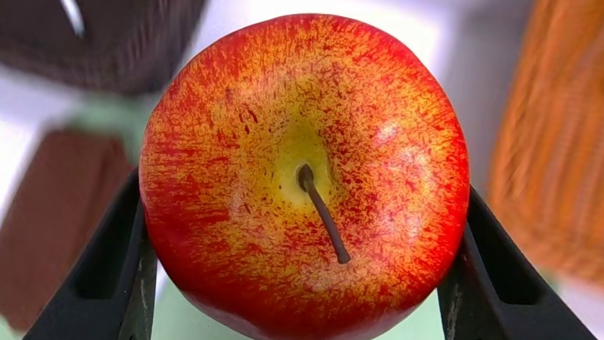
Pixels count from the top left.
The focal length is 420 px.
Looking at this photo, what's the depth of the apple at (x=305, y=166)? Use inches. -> Approx. 3.4 inches.
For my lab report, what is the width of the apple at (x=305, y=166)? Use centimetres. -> Approx. 7.0 centimetres.
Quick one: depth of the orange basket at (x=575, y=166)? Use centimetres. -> Approx. 29.9 centimetres.
